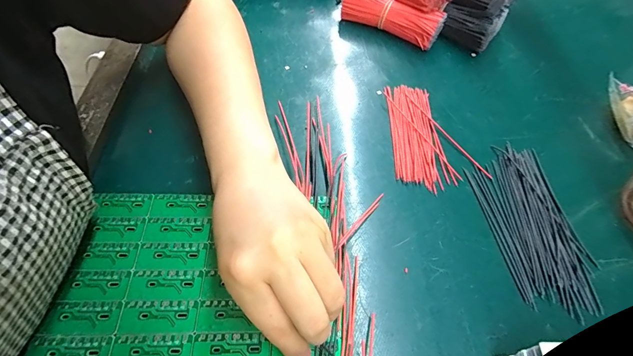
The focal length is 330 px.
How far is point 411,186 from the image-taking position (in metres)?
0.29

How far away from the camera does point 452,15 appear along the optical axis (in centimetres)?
38.0

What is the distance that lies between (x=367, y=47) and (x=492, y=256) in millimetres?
263

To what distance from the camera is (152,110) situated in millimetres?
343

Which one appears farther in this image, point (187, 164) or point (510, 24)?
point (510, 24)

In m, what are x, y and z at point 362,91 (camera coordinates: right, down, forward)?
(0.049, -0.092, 0.350)

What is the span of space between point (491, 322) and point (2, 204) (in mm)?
287

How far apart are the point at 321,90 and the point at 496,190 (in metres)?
0.19

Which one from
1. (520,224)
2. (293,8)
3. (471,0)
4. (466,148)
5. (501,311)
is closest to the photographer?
(501,311)

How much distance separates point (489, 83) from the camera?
36.8 centimetres

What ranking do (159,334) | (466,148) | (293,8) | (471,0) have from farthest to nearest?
(293,8)
(471,0)
(466,148)
(159,334)

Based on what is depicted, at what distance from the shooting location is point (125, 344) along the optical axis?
203 millimetres

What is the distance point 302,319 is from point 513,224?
7.78 inches

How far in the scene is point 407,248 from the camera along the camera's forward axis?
10.01 inches

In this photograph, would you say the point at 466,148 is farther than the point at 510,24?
No

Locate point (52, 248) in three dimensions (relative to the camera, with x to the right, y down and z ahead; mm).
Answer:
(-145, 39, 182)

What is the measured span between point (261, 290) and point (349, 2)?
357 mm

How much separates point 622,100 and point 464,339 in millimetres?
302

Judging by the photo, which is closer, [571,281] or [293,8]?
[571,281]

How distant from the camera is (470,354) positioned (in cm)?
21.7

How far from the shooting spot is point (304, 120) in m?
0.32

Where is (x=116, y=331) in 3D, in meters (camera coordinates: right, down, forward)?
(-0.124, 0.096, 0.206)

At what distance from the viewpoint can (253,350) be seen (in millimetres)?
206
